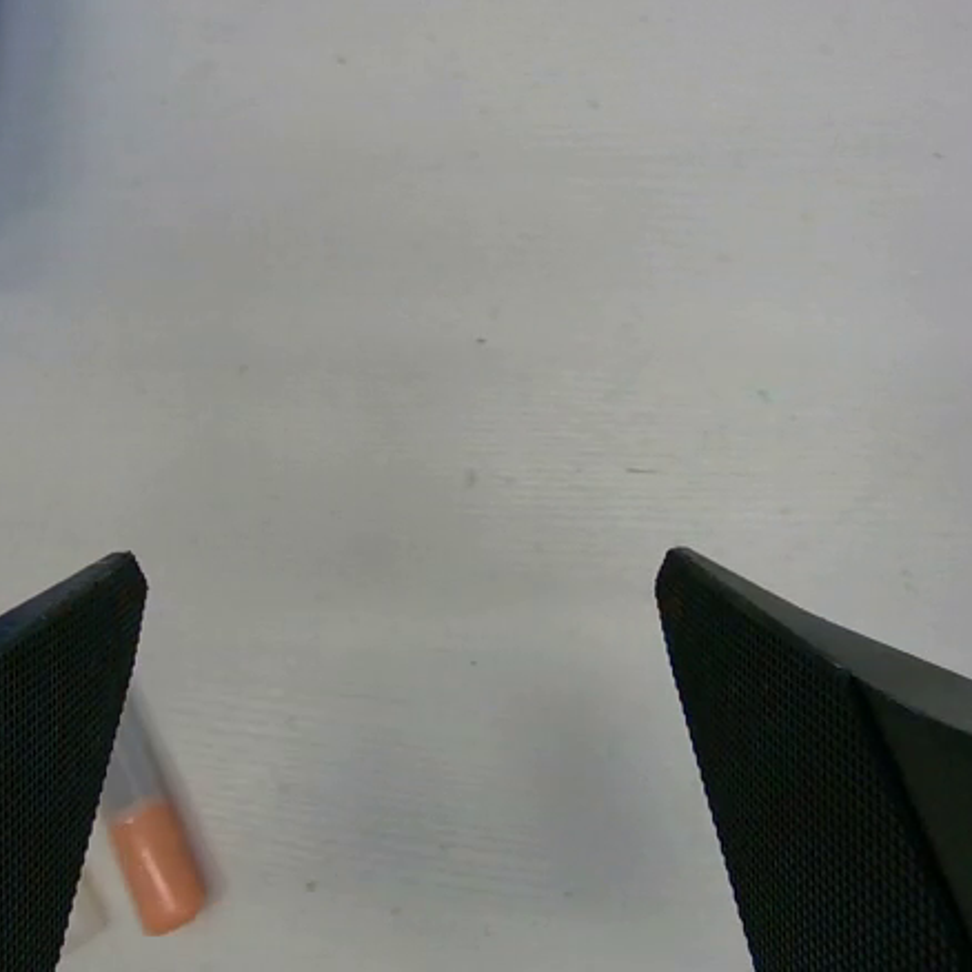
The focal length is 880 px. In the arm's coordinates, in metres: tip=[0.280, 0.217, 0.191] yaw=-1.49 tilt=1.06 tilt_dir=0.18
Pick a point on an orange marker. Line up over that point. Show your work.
Orange marker: pixel (160, 873)
Spot straight below the gripper: (495, 584)
Gap right in the image ≈ -0.120 m
Gap up in the image ≈ -0.103 m
Image right, in the arm's axes = (cos(yaw), sin(yaw)) = (cos(-1.49), sin(-1.49)) = (0.081, -0.997)
Image up, in the arm's axes = (-sin(yaw), cos(yaw)) = (0.997, 0.081)
Move = gap right * image right + gap up * image up = -0.120 * (0.081, -0.997) + (-0.103) * (0.997, 0.081) = (-0.112, 0.111) m
New position = tip + move = (0.280, 0.217) + (-0.112, 0.111) = (0.168, 0.328) m
Length of the move = sqrt((-0.112)^2 + 0.111^2) = 0.158 m
Lined up to begin with (within 0.02 m)? 0.158 >= 0.02, so no
